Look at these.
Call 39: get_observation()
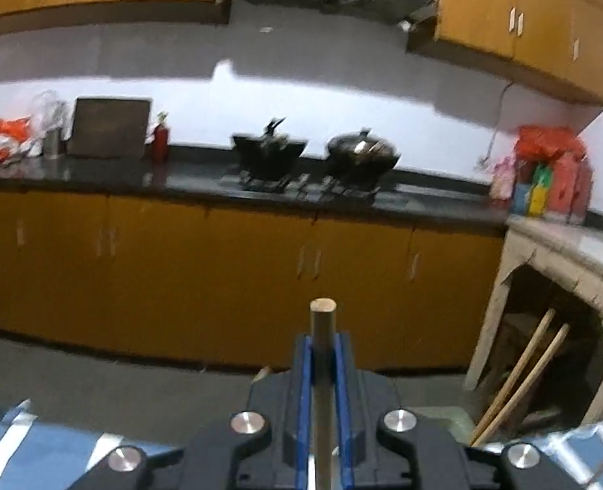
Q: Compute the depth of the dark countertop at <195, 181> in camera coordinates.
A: about 1.49m
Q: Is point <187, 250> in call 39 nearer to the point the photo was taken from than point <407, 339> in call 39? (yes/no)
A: yes
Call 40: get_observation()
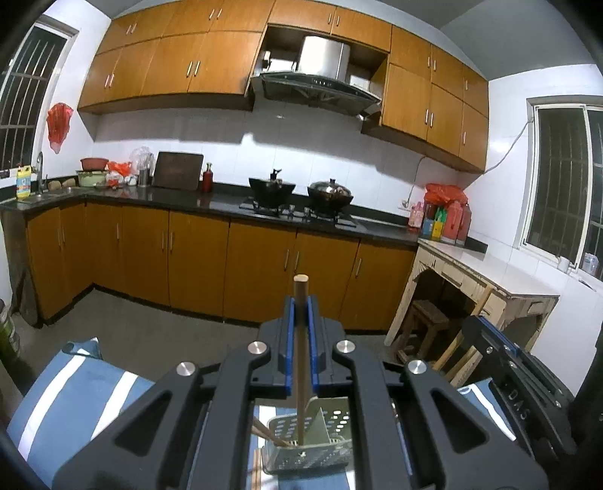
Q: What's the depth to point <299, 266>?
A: about 1.37m
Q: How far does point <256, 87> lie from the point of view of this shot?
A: about 1.34m
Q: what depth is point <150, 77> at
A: about 1.07m
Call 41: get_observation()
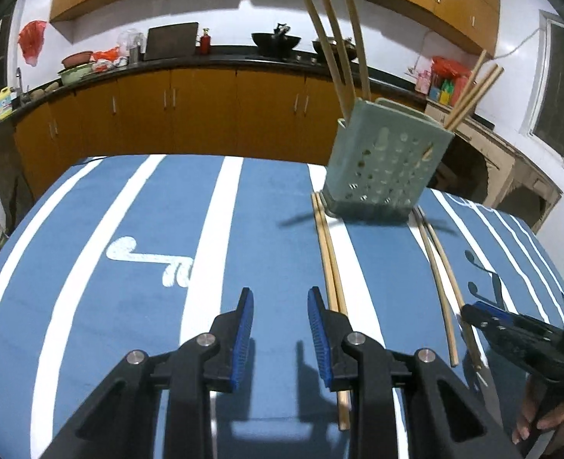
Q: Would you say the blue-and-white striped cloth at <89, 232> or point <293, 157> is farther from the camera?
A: point <293, 157>
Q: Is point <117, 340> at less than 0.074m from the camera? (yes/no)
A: no
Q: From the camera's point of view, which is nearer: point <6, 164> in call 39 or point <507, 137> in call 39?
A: point <6, 164> in call 39
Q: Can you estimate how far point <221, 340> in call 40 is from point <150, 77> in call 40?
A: about 1.91m
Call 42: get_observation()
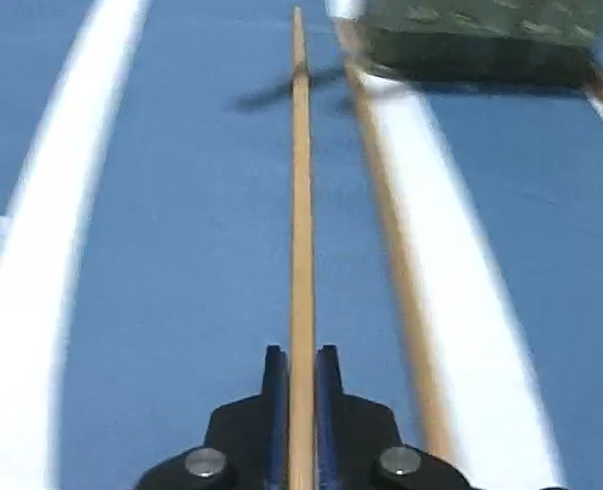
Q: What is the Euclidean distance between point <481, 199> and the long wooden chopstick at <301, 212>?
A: about 0.07m
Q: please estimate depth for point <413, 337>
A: about 0.14m
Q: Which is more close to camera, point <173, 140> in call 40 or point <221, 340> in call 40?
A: point <221, 340> in call 40
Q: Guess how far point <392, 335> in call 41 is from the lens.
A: about 0.17m
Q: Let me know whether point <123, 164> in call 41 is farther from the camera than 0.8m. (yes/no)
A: no
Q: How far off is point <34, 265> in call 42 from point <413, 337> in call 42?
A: about 0.12m
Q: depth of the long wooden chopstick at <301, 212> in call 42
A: about 0.16m
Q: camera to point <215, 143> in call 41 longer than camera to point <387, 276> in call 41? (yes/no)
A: yes
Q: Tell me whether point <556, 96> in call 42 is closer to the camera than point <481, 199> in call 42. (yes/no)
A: no
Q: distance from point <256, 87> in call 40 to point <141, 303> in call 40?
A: about 1.76m
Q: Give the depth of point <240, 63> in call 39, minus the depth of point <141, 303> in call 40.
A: 0.39m
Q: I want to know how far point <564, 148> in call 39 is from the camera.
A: about 1.74m
